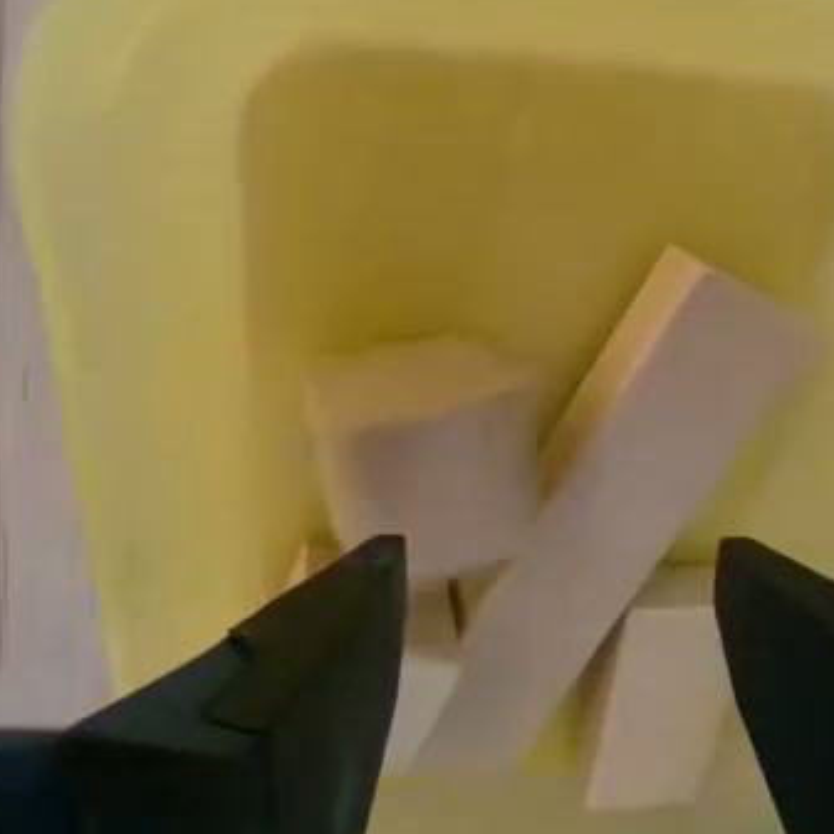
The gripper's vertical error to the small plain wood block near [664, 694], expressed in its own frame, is 57 mm down.
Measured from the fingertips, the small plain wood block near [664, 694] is 79 mm away.
